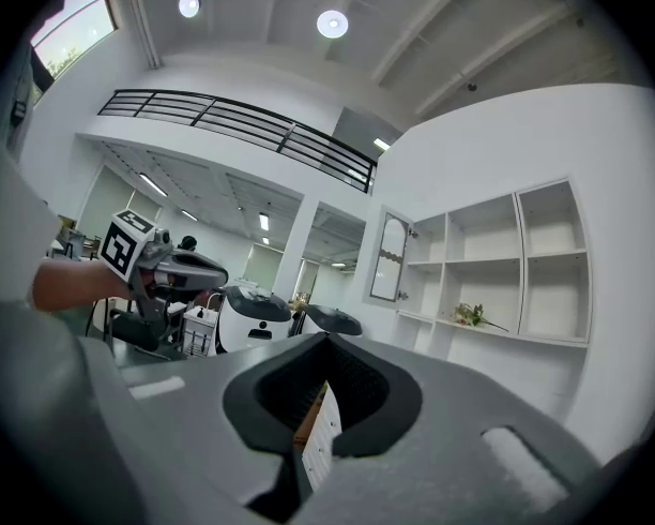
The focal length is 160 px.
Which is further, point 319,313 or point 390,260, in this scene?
point 319,313

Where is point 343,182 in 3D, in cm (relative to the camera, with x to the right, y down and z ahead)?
(22.2, -113.7, 215.5)

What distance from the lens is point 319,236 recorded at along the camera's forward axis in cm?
418.4

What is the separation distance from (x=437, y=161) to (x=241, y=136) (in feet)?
8.689

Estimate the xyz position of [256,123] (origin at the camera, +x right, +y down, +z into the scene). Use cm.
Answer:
(-113.0, -218.5, 194.8)

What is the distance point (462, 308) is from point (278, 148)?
8.765 ft

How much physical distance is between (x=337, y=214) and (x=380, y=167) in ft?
3.536

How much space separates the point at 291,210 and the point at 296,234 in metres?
1.336

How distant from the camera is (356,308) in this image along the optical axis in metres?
1.889

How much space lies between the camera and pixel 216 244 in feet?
17.787

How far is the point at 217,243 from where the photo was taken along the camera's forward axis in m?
5.439

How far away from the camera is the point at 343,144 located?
7.700ft

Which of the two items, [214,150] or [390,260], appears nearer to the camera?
[390,260]

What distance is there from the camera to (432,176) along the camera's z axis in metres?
1.241

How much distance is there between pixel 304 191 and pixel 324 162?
0.738 m

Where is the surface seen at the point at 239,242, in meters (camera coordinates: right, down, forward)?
(-3.374, -0.741, 5.715)

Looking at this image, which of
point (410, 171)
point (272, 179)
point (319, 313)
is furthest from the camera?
point (272, 179)

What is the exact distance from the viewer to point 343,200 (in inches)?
84.51

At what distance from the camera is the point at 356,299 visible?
6.354 ft

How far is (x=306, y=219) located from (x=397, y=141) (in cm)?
183.1

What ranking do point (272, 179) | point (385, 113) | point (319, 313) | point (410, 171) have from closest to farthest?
1. point (319, 313)
2. point (410, 171)
3. point (272, 179)
4. point (385, 113)

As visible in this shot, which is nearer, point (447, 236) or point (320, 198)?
point (447, 236)

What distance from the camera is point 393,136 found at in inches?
116.44
